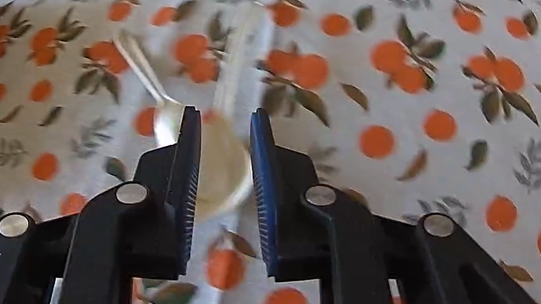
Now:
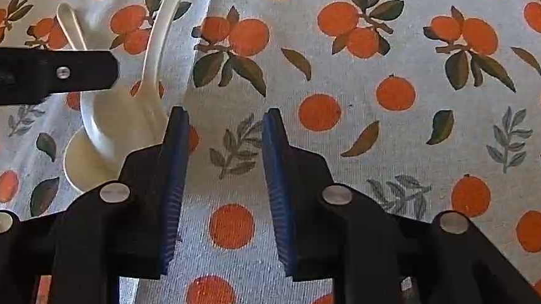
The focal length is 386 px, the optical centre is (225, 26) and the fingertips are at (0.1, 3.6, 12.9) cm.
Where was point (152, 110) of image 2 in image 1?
[226, 141]
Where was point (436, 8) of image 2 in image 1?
[472, 48]
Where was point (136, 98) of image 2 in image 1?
[210, 128]
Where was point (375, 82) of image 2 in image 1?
[423, 115]
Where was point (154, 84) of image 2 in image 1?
[226, 115]
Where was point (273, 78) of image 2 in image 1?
[335, 111]
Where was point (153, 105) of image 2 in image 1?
[228, 136]
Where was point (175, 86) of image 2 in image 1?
[243, 116]
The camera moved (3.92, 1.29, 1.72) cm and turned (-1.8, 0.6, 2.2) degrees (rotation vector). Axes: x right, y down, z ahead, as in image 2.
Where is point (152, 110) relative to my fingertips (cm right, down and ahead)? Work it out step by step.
In image 1: (226, 141)
Lens distortion: small
Corrected for the turn = (226, 141) rotated by (1.8, -0.6, -2.2) degrees = (226, 128)
Shift in x = 226 − 152 = 74 px
Pixels from centre = 226 − 225 = 1 px
Depth = (focal length × move right − pixels from centre × move ahead) / shift = (386 × 3.92 − 1 × 1.72) / 74 = (1513.12 − 1.72) / 74 = 1511.4 / 74 = 20.4 cm
Right of the camera ≈ -4.0 cm
Down from the camera ≈ 4.6 cm
Offset = (right, down, depth) − fingertips = (-4.0, 4.6, 20.4) − (0.1, 3.6, 12.9) = (-4.1, 1.0, 7.5) cm
Would the fingertips close on that exact spot? no
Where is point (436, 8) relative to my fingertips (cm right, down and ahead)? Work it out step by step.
In image 1: (472, 48)
Lens distortion: too large to triangulate
Estimated depth ≈ 21.3 cm
Right of the camera ≈ 13.1 cm
Down from the camera ≈ -1.1 cm
Offset = (right, down, depth) − fingertips = (13.1, -1.1, 21.3) − (0.1, 3.6, 12.9) = (13.0, -4.7, 8.4) cm
Would the fingertips close on that exact spot? no
